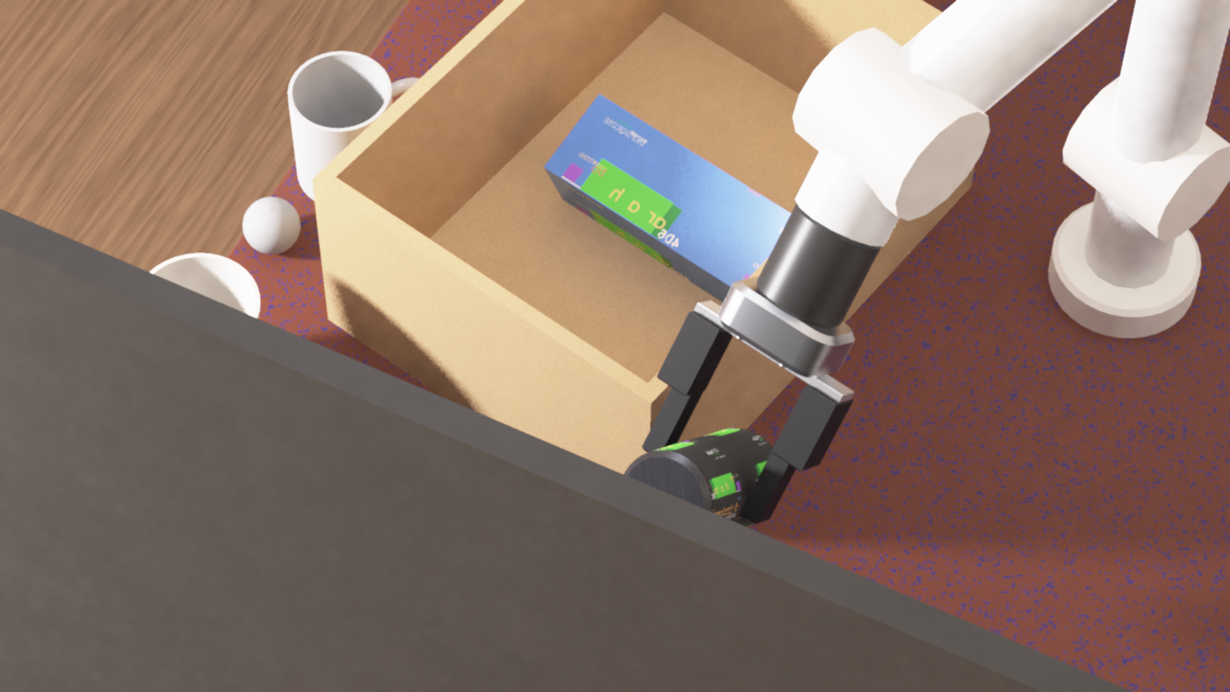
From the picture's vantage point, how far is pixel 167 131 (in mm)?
3593

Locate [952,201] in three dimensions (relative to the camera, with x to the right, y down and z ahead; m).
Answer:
(0.256, -0.109, 2.444)

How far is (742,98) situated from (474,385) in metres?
0.36

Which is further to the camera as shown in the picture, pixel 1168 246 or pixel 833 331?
pixel 1168 246

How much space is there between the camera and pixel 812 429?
6.704ft

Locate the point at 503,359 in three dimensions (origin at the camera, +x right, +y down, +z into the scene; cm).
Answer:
(-7.7, 0.9, 224.1)

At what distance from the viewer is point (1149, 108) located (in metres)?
2.20

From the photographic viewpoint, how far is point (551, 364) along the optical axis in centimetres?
219.8

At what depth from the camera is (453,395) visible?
7.657 feet

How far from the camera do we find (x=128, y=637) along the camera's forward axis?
6.780 ft

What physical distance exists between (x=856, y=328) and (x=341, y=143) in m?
0.40

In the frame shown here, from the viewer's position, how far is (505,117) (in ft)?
7.94

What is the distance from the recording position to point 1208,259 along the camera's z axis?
7.952ft

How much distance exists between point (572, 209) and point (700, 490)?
1.520ft

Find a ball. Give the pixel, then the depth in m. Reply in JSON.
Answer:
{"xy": [271, 225], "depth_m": 2.388}

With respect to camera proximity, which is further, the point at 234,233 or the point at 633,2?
the point at 234,233

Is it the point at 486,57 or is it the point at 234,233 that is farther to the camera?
the point at 234,233

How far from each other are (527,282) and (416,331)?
0.434 ft
